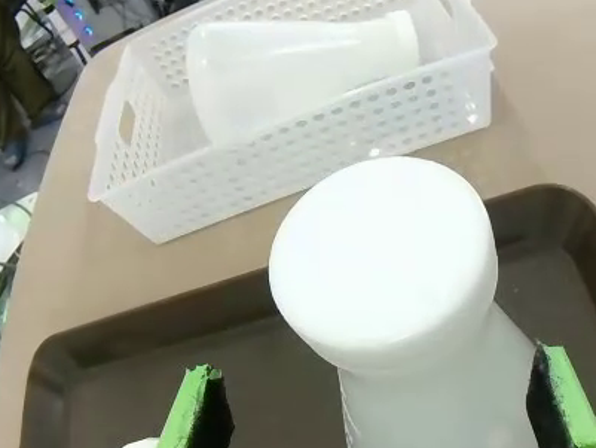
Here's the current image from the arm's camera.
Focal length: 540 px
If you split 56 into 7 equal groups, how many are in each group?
Each group has 8.
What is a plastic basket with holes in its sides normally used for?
Storing and organising small items
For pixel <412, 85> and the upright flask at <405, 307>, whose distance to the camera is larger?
Between pixel <412, 85> and the upright flask at <405, 307>, the one lying at greater depth is pixel <412, 85>.
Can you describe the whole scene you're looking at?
A white container with a wide, rounded white top stands over a dark brown tray, close to my green-tipped gripper fingers. Behind it, on a tan table, a white perforated plastic basket holds another white, bottle-like container lying on its side. Part of the floor, with someone's leg and shoe and some cables, shows at the upper left.
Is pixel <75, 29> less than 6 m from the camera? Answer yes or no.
yes
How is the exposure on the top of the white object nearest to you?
Very bright, almost washed out
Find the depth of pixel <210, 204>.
Seen from the camera, pixel <210, 204> lies at a depth of 0.384 m.
